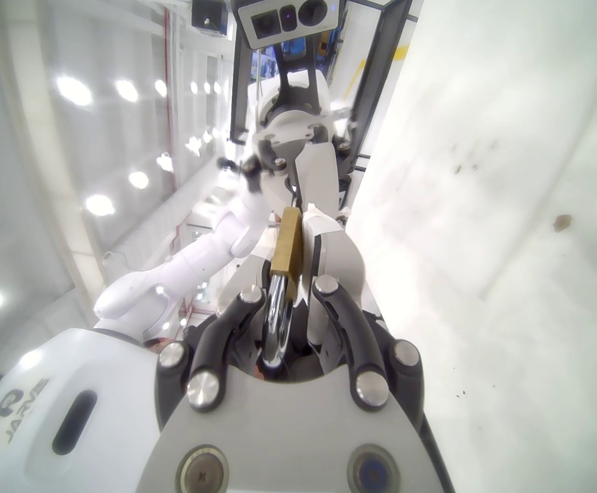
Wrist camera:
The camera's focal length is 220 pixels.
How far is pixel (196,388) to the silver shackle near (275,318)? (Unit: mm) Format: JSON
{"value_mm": 36}

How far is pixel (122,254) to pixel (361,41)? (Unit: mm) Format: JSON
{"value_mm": 5188}

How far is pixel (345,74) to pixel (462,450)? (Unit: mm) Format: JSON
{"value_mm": 4303}

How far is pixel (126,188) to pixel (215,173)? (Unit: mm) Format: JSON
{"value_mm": 2259}

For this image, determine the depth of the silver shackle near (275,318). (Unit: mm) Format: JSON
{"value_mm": 87}

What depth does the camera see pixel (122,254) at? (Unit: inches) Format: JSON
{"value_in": 154.8}

